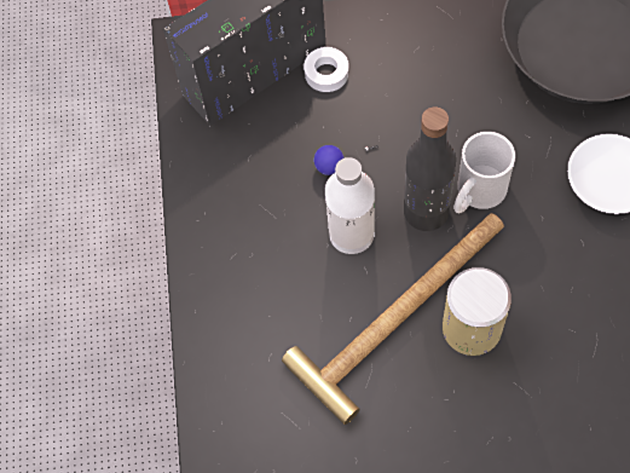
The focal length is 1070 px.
(1) Estimate, in the real 3D scene, the distance from the can at (475, 311) to the bowl at (612, 173).
Solution: 33 centimetres
(2) Camera-to-hammer at (383, 326) range?
Solution: 131 centimetres
(3) Range to the mug at (484, 161)?
Solution: 142 centimetres
(4) please estimate depth for the spot at pixel (7, 255)
Solution: 213 centimetres
(5) Between the can at (475, 311) and the spot at pixel (327, 50), which is nearer the lens?
Solution: the can at (475, 311)
(6) Please determine how far apart the hammer at (383, 326) and the mug at (484, 161) are.
Solution: 27 centimetres
(7) Can you tell how far the bowl at (612, 173) is from the camera?
Solution: 141 centimetres
